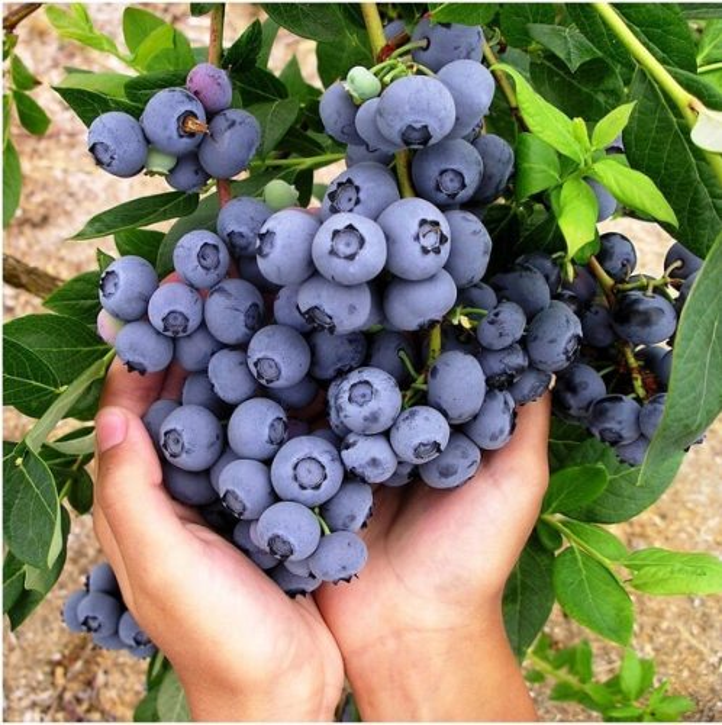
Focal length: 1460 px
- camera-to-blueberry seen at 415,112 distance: 34.1cm
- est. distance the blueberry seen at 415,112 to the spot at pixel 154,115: 7.5cm
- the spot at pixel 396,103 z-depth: 34.1cm
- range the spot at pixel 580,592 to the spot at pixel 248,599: 10.0cm
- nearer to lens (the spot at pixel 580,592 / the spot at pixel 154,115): the spot at pixel 154,115
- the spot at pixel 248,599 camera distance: 42.8cm
